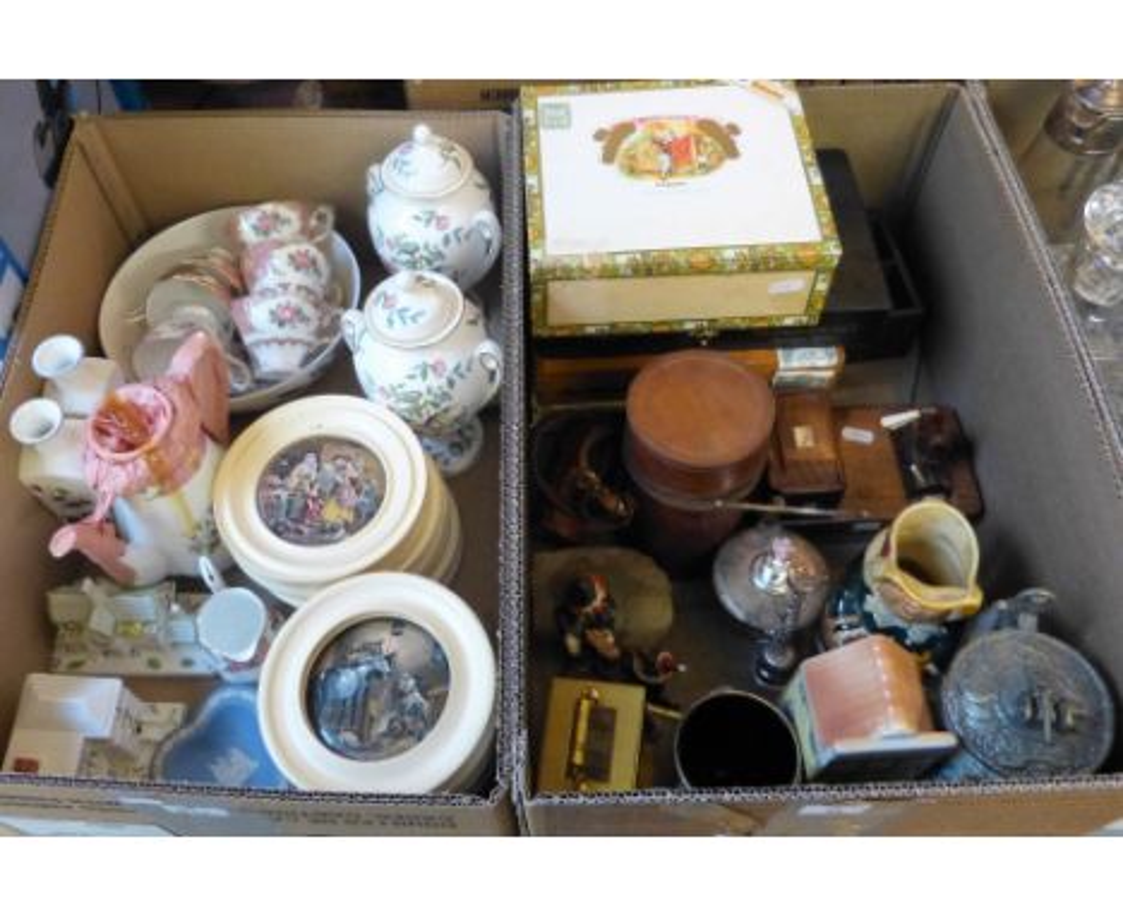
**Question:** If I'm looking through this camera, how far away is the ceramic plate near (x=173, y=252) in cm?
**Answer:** approximately 127.6 centimeters

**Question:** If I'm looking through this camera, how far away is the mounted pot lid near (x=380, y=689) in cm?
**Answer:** approximately 100.9 centimeters

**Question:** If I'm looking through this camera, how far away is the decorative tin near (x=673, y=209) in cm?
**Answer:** approximately 113.4 centimeters

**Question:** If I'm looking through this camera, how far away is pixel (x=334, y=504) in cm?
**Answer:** approximately 108.2 centimeters

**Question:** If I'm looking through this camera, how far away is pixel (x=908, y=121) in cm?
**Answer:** approximately 125.6 centimeters

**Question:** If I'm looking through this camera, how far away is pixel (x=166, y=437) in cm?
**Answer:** approximately 103.5 centimeters

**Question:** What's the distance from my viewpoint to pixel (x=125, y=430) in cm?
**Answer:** approximately 104.2 centimeters

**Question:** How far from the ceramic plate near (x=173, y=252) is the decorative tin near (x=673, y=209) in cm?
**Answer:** approximately 43.4 centimeters

